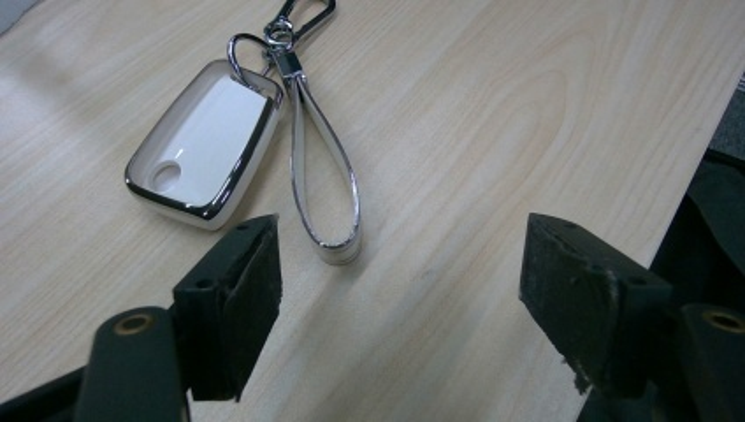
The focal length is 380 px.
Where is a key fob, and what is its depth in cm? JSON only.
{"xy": [192, 166], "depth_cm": 13.7}
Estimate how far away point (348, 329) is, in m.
0.122
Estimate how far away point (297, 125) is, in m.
0.143
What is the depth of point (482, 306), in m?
0.123
